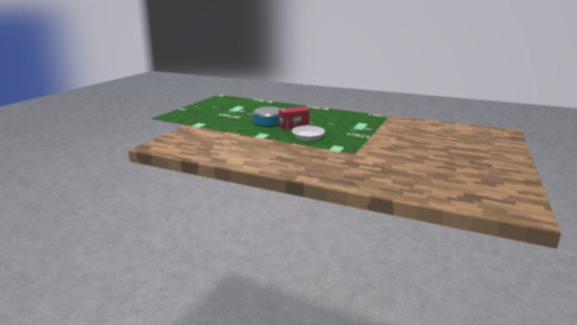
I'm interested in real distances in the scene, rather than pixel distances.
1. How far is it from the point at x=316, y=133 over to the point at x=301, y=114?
0.073 metres
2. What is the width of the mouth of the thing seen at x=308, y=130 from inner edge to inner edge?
0.074 metres
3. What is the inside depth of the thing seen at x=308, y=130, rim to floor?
0.012 metres
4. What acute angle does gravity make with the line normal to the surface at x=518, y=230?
90 degrees
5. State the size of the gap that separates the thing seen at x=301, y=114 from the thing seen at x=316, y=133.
0.029 metres
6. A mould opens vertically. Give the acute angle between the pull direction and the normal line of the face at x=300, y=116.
89 degrees
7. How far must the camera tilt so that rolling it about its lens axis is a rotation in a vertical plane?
23 degrees
